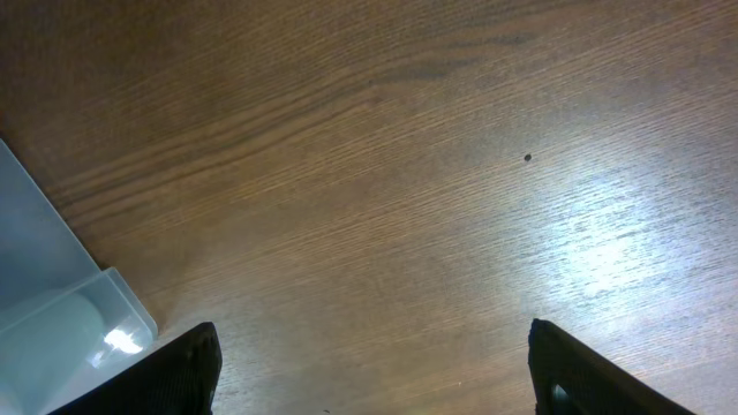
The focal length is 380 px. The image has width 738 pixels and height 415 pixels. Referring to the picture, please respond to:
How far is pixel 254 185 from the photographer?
26.3cm

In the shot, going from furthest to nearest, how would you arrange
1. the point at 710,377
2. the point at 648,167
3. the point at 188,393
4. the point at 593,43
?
1. the point at 710,377
2. the point at 648,167
3. the point at 593,43
4. the point at 188,393

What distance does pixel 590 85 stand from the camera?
0.233 m

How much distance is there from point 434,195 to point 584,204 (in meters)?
0.104

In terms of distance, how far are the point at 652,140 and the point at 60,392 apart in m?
0.430

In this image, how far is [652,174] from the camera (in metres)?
0.250

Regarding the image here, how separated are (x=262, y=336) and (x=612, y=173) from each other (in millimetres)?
288

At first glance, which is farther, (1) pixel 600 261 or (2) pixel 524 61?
(1) pixel 600 261

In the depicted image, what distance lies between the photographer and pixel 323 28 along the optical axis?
22.8 cm

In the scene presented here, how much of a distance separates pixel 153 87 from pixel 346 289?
0.637 ft

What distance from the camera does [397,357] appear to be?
1.009 ft

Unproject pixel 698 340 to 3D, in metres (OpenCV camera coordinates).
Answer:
(0.261, 0.106, 0.291)

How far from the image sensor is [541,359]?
0.298 feet

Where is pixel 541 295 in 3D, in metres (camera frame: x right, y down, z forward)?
(0.134, 0.068, 0.283)

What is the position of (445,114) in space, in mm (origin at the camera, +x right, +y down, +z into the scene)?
(52, -59, 242)

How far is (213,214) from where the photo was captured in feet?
0.892

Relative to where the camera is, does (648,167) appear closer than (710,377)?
Yes

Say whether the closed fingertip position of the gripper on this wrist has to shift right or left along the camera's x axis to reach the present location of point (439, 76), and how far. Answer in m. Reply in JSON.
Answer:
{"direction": "right", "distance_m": 0.047}

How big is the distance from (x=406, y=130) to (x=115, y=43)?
19.4cm

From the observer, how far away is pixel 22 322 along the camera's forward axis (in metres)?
0.244

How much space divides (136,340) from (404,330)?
22.0cm

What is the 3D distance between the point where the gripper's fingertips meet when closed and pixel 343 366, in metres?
0.240

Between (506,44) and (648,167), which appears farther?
(648,167)

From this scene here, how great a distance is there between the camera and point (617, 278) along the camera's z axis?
0.276 m

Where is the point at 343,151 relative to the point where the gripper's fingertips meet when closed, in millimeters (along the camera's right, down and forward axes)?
(-15, -72, 158)

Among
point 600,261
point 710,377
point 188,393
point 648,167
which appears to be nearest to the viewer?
point 188,393

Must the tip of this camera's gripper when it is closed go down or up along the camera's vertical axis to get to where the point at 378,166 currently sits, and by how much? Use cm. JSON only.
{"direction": "up", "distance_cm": 6.2}
